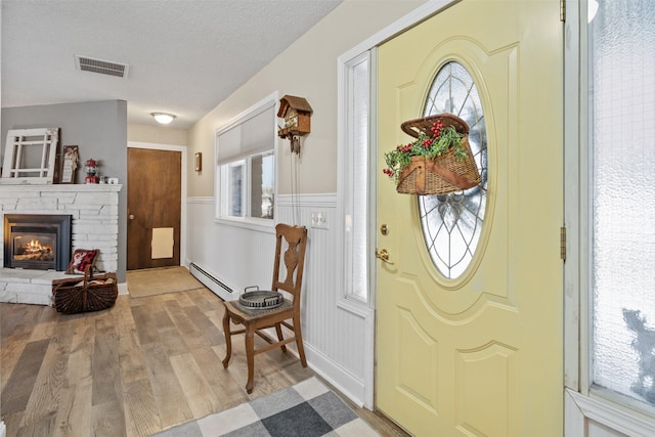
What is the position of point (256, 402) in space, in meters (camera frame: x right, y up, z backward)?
(-0.42, -1.09, -2.01)

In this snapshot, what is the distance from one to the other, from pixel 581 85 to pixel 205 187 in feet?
15.5

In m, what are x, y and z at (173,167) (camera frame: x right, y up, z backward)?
(-2.68, 0.89, -5.87)

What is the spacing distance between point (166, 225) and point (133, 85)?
2726 millimetres

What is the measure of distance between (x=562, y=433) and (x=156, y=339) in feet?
9.56

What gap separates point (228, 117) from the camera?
4129 mm

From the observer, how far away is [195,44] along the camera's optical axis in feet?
9.04

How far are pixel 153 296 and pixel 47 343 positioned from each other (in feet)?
4.74

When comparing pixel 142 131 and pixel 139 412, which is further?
pixel 142 131

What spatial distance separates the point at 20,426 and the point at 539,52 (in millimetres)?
2946

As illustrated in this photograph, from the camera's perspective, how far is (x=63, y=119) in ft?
14.2

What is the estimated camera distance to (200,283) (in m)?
4.87

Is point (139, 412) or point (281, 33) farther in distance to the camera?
point (281, 33)

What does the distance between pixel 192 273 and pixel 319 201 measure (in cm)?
381

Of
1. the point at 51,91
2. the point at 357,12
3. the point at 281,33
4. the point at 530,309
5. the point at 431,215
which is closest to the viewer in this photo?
the point at 530,309

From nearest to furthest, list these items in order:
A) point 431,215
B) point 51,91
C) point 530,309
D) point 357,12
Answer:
point 530,309 < point 431,215 < point 357,12 < point 51,91

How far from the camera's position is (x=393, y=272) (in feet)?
5.90

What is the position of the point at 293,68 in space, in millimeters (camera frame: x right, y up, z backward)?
(-278, 1219, -2734)

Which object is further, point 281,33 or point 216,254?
point 216,254

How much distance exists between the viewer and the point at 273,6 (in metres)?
2.22

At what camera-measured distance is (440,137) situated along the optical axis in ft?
4.38

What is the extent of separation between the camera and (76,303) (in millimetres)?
3514

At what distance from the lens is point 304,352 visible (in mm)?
2500
